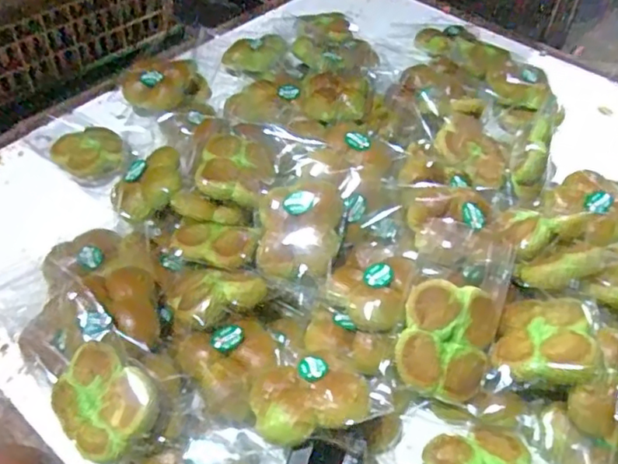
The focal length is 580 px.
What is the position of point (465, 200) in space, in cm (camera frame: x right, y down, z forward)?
(19.5, -3.9, 72.8)

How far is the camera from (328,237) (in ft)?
2.25

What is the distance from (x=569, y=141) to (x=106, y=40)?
0.89 m

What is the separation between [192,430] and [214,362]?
0.08 metres

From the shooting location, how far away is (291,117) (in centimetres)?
95.3

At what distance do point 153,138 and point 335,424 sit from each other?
582 millimetres

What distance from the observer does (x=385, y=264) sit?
27.27 inches

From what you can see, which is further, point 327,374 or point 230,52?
point 230,52

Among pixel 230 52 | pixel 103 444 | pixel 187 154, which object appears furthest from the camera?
pixel 230 52

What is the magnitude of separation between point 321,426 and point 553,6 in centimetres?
150.6

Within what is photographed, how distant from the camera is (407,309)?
2.160 ft

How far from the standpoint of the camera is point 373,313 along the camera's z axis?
66.5 centimetres

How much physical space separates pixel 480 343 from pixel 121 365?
1.282 feet

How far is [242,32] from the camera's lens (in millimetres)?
1210

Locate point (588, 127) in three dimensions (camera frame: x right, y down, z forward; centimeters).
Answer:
(52.6, -19.7, 110.4)

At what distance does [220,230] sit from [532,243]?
0.39 m

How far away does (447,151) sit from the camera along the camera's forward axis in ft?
2.77

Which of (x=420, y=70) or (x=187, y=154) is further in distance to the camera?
(x=420, y=70)

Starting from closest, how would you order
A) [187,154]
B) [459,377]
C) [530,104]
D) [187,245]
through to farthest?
[459,377] → [187,245] → [187,154] → [530,104]

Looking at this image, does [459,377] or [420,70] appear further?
[420,70]

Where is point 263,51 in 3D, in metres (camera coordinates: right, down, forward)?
(-0.088, -0.346, 1.113)

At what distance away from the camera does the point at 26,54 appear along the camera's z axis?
1.00 metres

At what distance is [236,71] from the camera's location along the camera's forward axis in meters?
1.09
